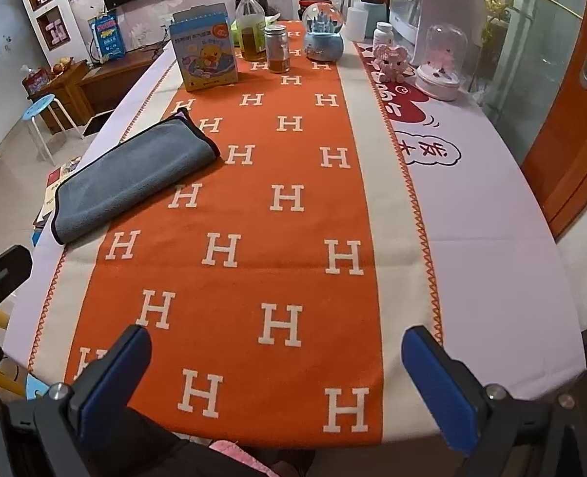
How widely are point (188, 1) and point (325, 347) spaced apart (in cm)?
247.7

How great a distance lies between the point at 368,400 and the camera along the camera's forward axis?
25.8 centimetres

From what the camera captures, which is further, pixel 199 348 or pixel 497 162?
pixel 497 162

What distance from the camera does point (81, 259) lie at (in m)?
0.356

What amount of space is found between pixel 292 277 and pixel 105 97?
2.530 metres

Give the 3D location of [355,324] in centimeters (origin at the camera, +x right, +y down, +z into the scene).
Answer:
(6.6, 9.1, 30.4)

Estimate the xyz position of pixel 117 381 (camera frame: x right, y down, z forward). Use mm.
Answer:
(-57, 47, 78)

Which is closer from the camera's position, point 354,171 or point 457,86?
point 354,171

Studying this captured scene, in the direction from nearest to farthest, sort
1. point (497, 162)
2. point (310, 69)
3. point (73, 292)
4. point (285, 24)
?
point (73, 292) < point (497, 162) < point (310, 69) < point (285, 24)

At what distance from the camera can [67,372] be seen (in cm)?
26.6

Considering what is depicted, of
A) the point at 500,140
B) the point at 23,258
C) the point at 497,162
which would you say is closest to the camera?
the point at 23,258

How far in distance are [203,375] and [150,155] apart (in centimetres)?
36.7

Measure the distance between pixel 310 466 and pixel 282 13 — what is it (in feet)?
8.641

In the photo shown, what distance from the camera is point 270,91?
564mm

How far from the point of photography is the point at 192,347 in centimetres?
29.3

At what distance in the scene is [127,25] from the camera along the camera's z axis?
170.8 cm

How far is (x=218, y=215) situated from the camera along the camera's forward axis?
390mm

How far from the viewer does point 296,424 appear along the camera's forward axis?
0.814ft

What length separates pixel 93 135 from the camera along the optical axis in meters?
1.838

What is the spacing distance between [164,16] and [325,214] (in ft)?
7.899

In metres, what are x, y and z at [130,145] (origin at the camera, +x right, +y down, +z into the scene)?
(-0.305, -0.178, 0.483)

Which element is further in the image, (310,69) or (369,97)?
(310,69)

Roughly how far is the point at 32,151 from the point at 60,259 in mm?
2648
